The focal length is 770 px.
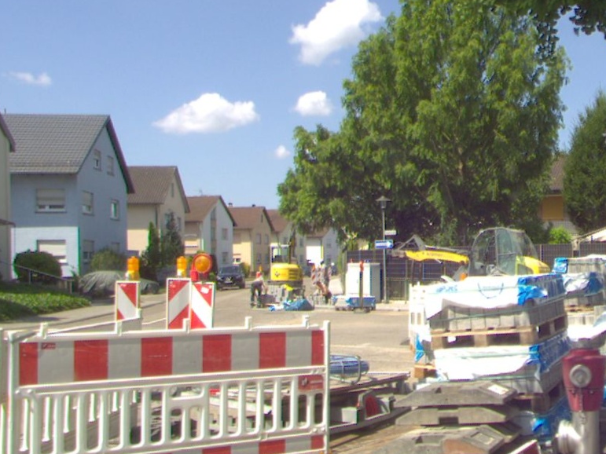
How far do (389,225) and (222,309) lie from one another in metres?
28.6

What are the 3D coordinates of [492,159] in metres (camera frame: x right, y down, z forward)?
(7.63, -2.62, 30.33)

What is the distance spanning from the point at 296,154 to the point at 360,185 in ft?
12.8

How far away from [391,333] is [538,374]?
10884 mm

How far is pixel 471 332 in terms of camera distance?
18.0 feet

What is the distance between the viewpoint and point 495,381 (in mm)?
5341

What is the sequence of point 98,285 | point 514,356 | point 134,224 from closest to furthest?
point 514,356, point 98,285, point 134,224

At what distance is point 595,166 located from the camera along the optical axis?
3863cm

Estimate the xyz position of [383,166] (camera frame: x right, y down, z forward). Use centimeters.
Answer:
(340, -239, 3203)

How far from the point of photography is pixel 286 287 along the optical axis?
102 feet

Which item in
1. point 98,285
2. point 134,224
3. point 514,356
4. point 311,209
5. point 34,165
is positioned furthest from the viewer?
point 134,224

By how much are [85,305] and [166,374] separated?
27.0m

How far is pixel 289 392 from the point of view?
6148 mm

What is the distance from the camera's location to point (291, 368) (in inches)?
228

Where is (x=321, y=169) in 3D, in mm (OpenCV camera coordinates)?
(939, -2412, 34324)

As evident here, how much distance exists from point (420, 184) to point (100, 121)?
28665mm

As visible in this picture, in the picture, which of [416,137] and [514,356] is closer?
[514,356]

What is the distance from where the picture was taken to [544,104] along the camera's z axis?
93.6 feet

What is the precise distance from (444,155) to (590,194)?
13.9m

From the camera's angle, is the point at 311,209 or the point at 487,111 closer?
the point at 487,111

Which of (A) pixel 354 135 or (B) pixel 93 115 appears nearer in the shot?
(A) pixel 354 135

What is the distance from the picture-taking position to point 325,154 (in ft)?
108

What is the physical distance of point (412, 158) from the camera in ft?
114
